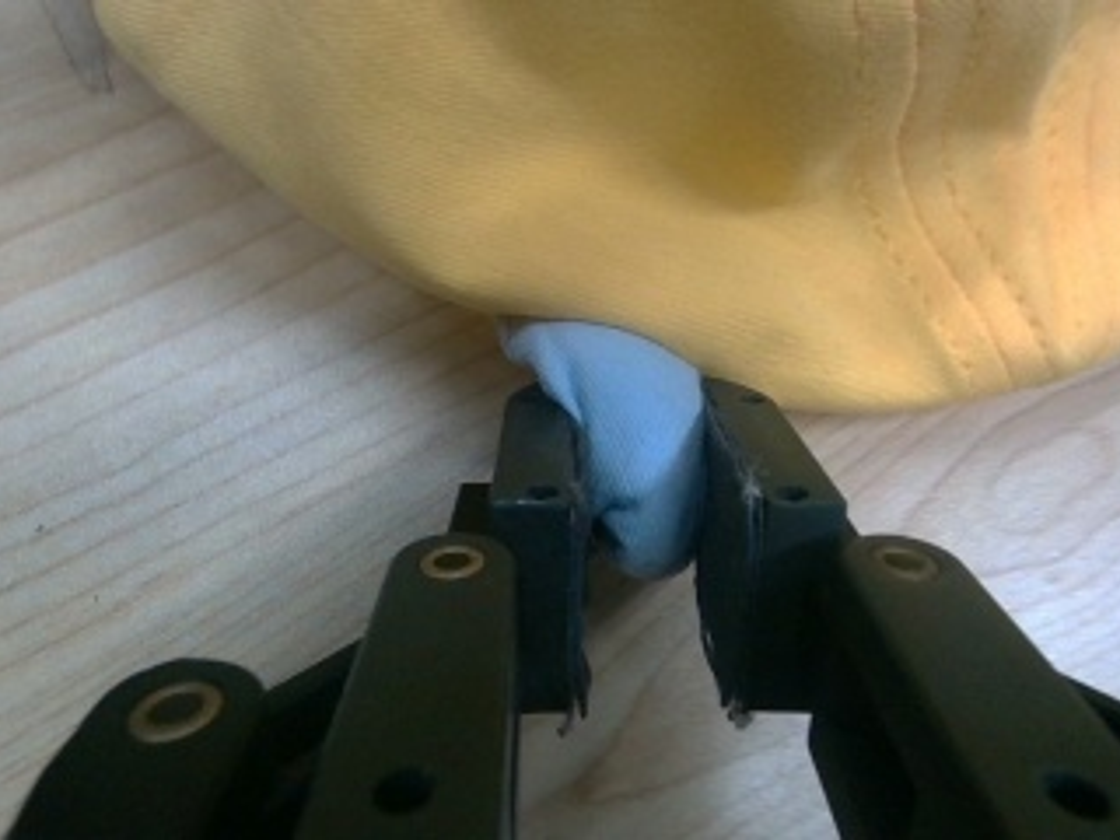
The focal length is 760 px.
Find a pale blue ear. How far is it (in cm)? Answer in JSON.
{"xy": [628, 390], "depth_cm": 8.9}
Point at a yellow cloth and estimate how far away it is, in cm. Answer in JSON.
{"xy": [894, 201], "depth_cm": 10.4}
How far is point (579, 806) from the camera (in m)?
0.107
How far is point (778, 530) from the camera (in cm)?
7.4
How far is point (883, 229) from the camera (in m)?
0.105
